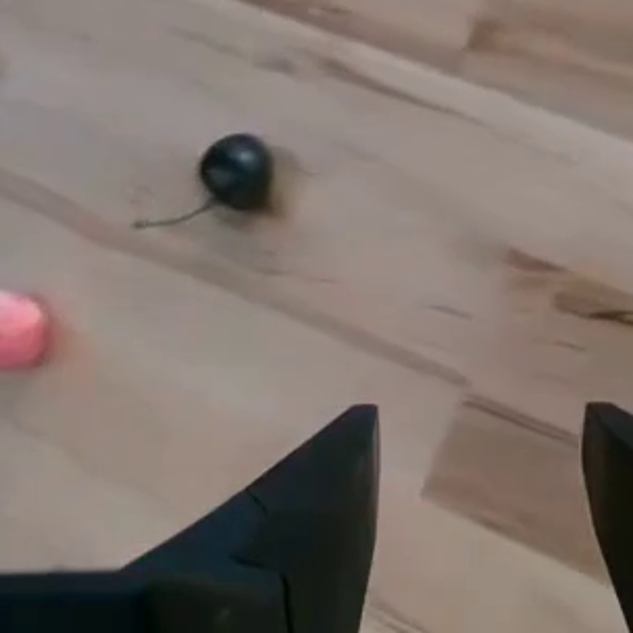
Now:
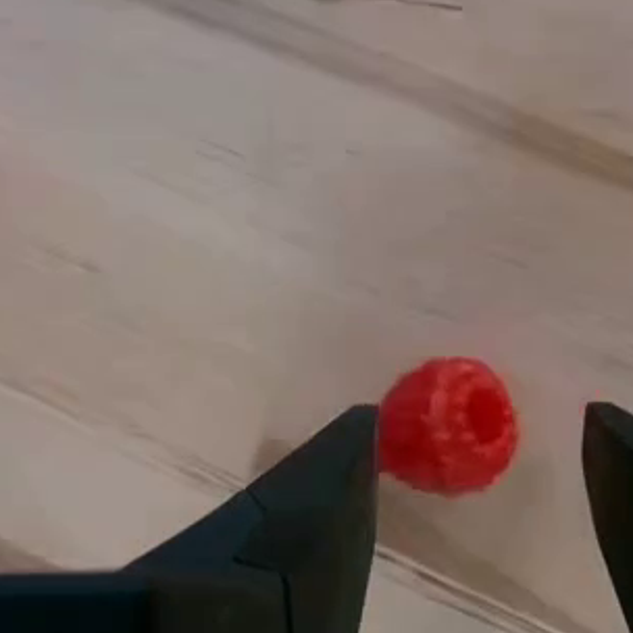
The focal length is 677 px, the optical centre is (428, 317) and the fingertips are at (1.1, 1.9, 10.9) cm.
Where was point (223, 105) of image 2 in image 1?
[220, 323]
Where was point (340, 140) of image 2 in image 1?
[276, 343]
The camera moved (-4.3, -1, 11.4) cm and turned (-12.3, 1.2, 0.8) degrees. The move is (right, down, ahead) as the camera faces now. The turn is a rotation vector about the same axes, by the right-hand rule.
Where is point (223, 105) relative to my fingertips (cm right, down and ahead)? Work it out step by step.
In image 1: (220, 323)
Lens distortion: small
With the camera's turn undone = (220, 323) rotated by (12.3, -1.2, -0.8) degrees = (199, 178)
Disparity in y = 178 - 105 = 73 px
Pixels from centre = 178 - 317 = -139 px
Depth = (focal length * move down - pixels from centre * move ahead) / disparity = (677 * (-1) - (-139) * 11.4) / 73 = (-677 - (-1584.6)) / 73 = 907.6 / 73 = 12.4 cm
Right of the camera = (x - centre x) * depth / focal length = (223 - 428) * 12.4 / 677 = -3.8 cm
Down from the camera = (y - centre y) * depth / focal length = (105 - 317) * 12.4 / 677 = -3.9 cm
Offset = (right, down, depth) - fingertips = (-3.8, -3.9, 12.4) - (1.1, 1.9, 10.9) = (-4.9, -5.8, 1.5) cm
Is that point where the fingertips would close? no
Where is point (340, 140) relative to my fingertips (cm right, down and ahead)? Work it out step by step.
In image 1: (276, 343)
Lens distortion: small
With the camera's turn undone = (276, 343) rotated by (12.3, -1.2, -0.8) degrees = (258, 198)
Disparity in x = 258 - 340 = -82 px
Pixels from centre = 258 - 428 = -170 px
Depth = (focal length * move right - pixels from centre * move ahead) / disparity = (677 * (-4.3) - (-170) * 11.4) / (-82) = (-2911.1 - (-1938)) / (-82) = -973.1 / (-82) = 11.9 cm
Right of the camera = (x - centre x) * depth / focal length = (340 - 428) * 11.9 / 677 = -1.5 cm
Down from the camera = (y - centre y) * depth / focal length = (140 - 317) * 11.9 / 677 = -3.1 cm
Offset = (right, down, depth) - fingertips = (-1.5, -3.1, 11.9) - (1.1, 1.9, 10.9) = (-2.6, -5.0, 1.0) cm
Is that point where the fingertips would close? no
